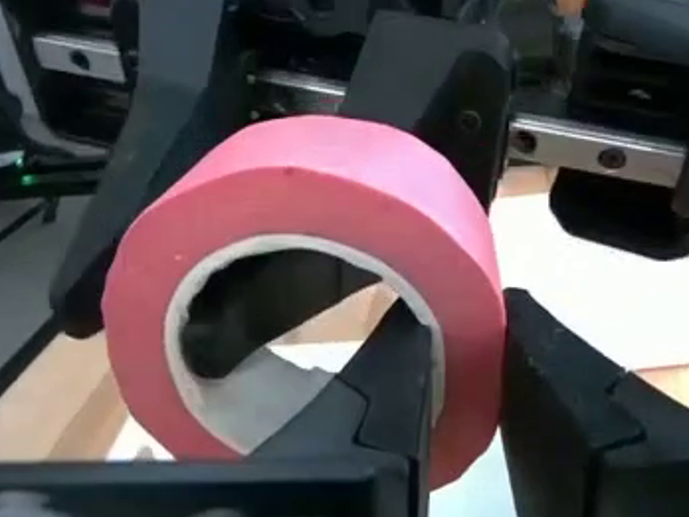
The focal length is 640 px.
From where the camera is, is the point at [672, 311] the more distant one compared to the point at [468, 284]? Yep
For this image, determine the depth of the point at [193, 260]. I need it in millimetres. 95 mm
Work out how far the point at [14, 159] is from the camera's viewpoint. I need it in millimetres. 781 mm
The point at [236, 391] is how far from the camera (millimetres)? 115 mm
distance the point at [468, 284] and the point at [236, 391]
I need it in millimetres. 48 mm
